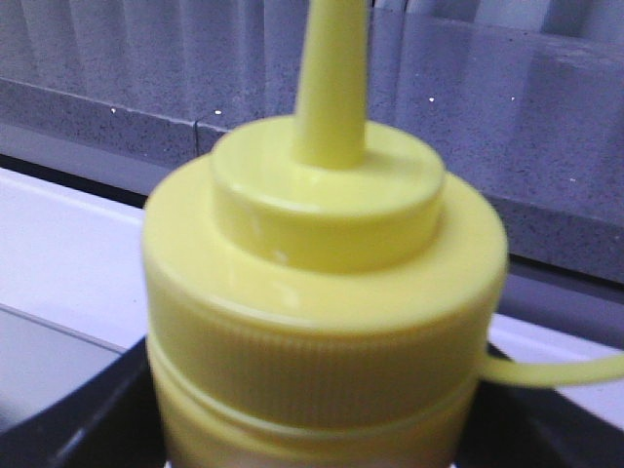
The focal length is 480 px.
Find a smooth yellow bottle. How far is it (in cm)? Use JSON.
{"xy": [326, 268], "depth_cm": 6.5}
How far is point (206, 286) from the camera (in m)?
0.06
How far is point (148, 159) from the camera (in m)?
0.40
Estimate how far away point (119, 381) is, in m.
0.08
